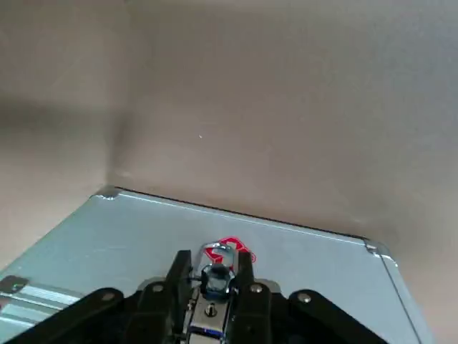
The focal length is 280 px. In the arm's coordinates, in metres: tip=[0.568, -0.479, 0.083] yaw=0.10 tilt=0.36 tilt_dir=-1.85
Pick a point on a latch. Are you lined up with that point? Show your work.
Latch: pixel (215, 277)
Spot straight below the gripper: (215, 266)
Gap right in the image ≈ 0.004 m
Gap up in the image ≈ 0.012 m, ignoring height (the point only appears below the landing spot because of the viewpoint)
Image right, in the arm's axes = (cos(yaw), sin(yaw)) = (cos(0.10), sin(0.10)) = (0.995, 0.100)
Image up, in the arm's axes = (-sin(yaw), cos(yaw)) = (-0.100, 0.995)
Move = gap right × image right + gap up × image up = 0.004 × (0.995, 0.100) + 0.012 × (-0.100, 0.995) = (0.003, 0.012) m
New position = tip + move = (0.568, -0.479) + (0.003, 0.012) = (0.571, -0.467) m
Distance to move = √(0.003² + 0.012²) = 0.012 m
Lined up (within 0.02 m)? 0.012 < 0.02, so yes
